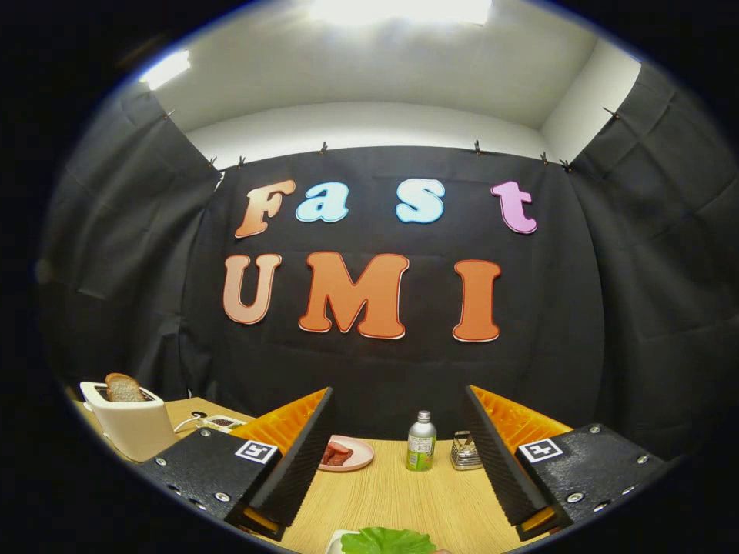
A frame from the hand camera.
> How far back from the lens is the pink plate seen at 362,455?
475 millimeters.
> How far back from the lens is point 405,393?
715 millimeters.
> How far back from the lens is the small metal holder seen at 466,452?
392 millimeters.
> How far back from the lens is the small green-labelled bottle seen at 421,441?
397 millimeters.
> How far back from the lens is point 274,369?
843 millimeters.
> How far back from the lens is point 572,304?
655 millimeters.
